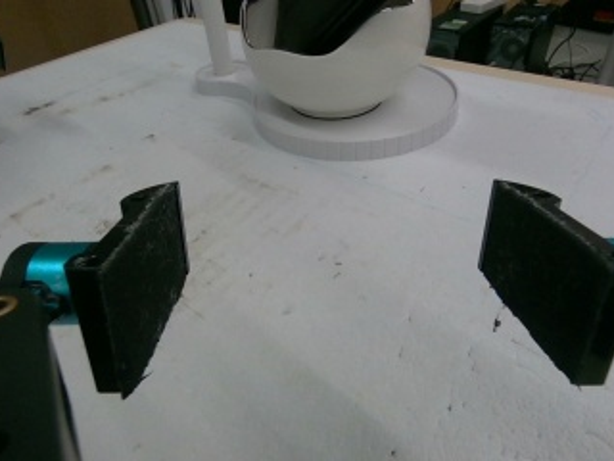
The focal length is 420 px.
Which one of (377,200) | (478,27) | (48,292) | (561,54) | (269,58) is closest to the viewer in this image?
(48,292)

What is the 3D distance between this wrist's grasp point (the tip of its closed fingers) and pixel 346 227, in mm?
128

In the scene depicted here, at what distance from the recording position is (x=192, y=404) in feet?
0.545

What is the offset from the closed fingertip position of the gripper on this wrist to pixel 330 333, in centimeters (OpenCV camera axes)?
(0.4, 3.9, 7.4)

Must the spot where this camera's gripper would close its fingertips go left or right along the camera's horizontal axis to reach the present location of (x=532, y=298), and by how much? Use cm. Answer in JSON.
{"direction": "right", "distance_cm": 4.2}

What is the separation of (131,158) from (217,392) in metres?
0.218

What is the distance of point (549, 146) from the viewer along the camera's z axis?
0.939 feet

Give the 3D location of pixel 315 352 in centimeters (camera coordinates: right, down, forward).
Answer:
(0.4, 5.2, 18.0)

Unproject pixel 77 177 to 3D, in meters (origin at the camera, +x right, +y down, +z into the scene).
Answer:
(-0.170, -0.039, 0.306)

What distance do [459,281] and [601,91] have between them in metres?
0.260

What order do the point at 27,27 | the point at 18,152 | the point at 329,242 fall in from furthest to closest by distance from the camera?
the point at 27,27 > the point at 18,152 > the point at 329,242

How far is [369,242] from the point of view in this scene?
229mm

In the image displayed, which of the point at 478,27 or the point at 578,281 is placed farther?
the point at 478,27

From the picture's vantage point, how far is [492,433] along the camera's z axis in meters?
0.149

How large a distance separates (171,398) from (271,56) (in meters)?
0.213

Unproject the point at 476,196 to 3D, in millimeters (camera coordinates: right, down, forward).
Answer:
(102, -20, 251)

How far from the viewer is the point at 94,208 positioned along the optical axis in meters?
0.274

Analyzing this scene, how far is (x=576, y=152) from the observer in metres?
0.278

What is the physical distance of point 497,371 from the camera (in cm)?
16.7

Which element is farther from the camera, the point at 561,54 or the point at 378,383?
the point at 561,54

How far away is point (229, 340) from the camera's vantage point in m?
0.187

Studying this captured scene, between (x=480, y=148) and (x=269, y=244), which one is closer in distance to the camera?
(x=269, y=244)

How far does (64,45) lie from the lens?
6.051ft

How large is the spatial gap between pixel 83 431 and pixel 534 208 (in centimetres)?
17.5

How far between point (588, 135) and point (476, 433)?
242 mm

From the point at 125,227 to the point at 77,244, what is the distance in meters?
0.010

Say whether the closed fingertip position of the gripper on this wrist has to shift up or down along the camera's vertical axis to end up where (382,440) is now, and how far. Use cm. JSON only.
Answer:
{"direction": "down", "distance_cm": 6.9}
